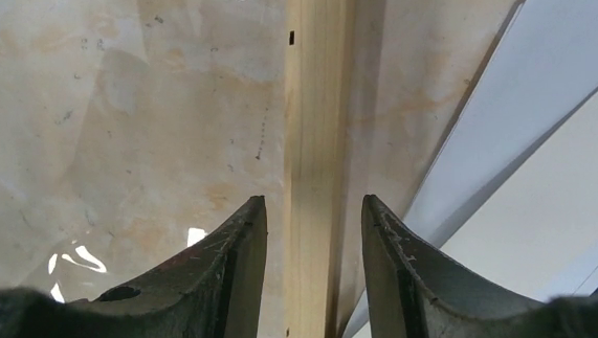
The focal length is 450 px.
Say which is more distant from the camera: the surface at (57, 285) or the surface at (50, 126). Answer: The surface at (57, 285)
Estimate the true distance between the surface at (227, 91) and the surface at (50, 126). Answer: 8.6 centimeters
Check which of the surface at (333, 5) and the surface at (465, 158) is farther from the camera. Answer: The surface at (465, 158)
How far away does the surface at (227, 91) sit from the point where this was shot? Answer: 16.5 centimeters
the depth at the surface at (17, 21)? Answer: 17.6 centimeters
Find the real distance, not the image one, between the surface at (333, 5) and the surface at (57, 285). Answer: 21.4 centimeters
What's the camera depth reading for the surface at (427, 263)? Answer: 8.9 centimeters
